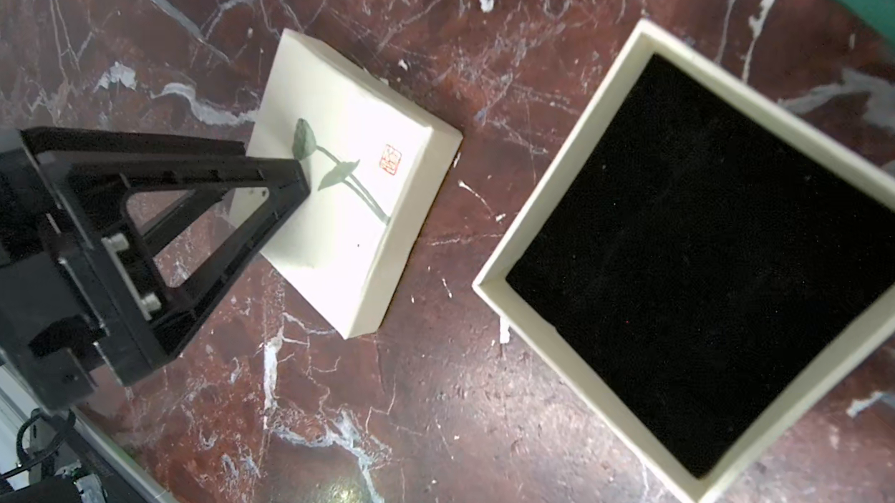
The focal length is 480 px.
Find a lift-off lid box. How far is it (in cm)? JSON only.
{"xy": [707, 265], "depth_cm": 13.4}
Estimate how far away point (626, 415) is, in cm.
14.2
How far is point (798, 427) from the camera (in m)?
0.141
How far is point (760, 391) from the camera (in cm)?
12.7
